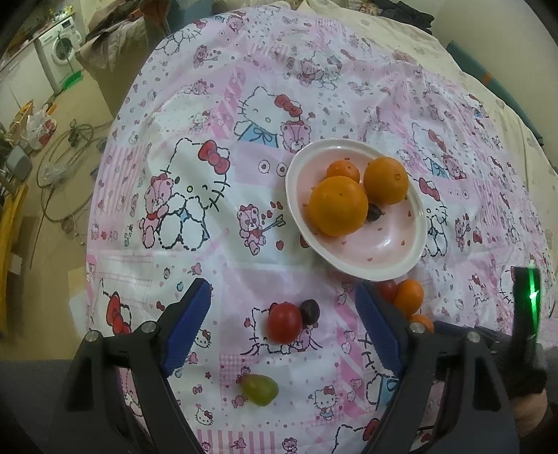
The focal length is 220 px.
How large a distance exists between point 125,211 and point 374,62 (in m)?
0.58

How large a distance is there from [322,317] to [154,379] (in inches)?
7.33

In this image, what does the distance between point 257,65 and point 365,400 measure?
0.51 m

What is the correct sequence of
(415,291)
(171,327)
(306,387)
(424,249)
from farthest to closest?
(424,249), (415,291), (306,387), (171,327)

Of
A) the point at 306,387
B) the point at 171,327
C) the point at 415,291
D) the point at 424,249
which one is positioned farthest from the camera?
the point at 424,249

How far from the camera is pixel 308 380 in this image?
0.567 feet

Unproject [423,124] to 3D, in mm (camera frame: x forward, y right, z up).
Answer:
(361, 311, 220)

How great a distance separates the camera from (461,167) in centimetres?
31.2

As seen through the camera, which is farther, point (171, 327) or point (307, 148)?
point (307, 148)

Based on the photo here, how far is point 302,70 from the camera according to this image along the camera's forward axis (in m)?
0.34

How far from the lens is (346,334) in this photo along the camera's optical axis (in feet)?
0.66

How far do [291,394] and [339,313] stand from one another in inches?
3.86

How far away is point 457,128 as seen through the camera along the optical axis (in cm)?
37.1

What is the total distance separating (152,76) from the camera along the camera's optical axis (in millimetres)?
247

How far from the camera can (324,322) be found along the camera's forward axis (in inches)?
8.09

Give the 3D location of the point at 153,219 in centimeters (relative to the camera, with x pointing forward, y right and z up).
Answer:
(19.8, -12.9, 0.8)

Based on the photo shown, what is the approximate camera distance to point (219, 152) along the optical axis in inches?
9.45

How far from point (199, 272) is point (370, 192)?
219 millimetres

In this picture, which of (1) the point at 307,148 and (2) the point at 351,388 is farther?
(1) the point at 307,148

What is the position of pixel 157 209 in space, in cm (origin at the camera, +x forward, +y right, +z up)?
(20.1, -12.5, 1.8)

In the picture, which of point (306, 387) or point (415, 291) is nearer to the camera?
point (306, 387)

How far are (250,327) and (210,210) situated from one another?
0.399 feet

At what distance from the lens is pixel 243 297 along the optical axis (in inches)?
7.71
